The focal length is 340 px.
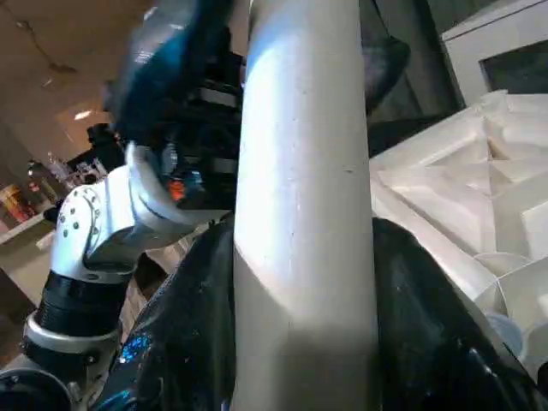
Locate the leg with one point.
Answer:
[300,214]

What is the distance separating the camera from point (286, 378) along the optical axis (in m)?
0.075

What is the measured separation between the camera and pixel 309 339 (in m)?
0.075

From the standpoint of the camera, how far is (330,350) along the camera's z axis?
2.95 inches

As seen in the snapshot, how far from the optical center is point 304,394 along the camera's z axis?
0.075m

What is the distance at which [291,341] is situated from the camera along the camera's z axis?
75 mm

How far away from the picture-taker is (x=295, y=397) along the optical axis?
2.93 inches

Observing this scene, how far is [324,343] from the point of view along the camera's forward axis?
7.5 cm

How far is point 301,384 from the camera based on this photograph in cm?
7.5
